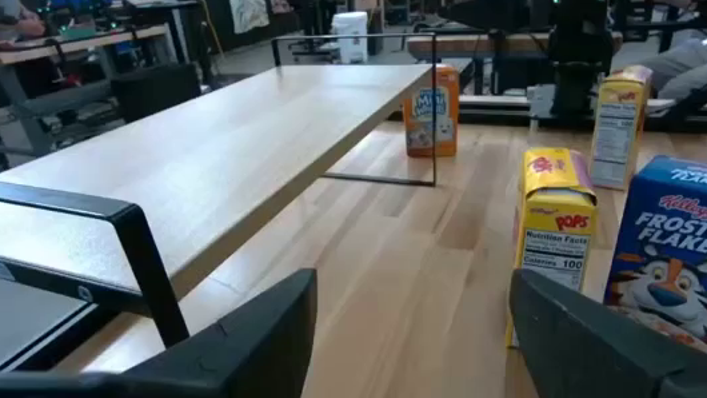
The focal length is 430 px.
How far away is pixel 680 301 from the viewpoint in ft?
0.838

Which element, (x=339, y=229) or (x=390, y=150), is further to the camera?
(x=390, y=150)

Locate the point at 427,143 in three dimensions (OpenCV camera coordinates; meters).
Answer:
(0.106, -0.079, 0.614)

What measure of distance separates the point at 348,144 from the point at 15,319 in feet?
1.058

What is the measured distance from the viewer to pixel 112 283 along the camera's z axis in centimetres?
16.5

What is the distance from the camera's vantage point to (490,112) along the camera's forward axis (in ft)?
2.396

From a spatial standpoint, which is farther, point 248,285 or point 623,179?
point 623,179

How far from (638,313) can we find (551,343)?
0.828 ft

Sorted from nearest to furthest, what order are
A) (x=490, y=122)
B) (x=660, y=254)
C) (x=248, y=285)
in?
(x=660, y=254) < (x=248, y=285) < (x=490, y=122)

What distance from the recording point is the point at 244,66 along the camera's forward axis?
5442 millimetres

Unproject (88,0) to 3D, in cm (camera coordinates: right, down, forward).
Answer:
(-198.9, -149.2, 341.4)

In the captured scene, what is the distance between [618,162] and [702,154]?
0.182 meters

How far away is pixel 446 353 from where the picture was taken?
30.1 cm

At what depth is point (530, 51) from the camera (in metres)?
1.564

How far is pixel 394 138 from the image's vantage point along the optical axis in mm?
714

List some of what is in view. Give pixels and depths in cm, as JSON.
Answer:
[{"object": "blue box", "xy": [691, 250], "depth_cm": 24.2}, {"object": "yellow box", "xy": [558, 243], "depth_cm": 24.7}]

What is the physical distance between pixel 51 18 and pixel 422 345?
4046 millimetres

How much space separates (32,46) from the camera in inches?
110.92
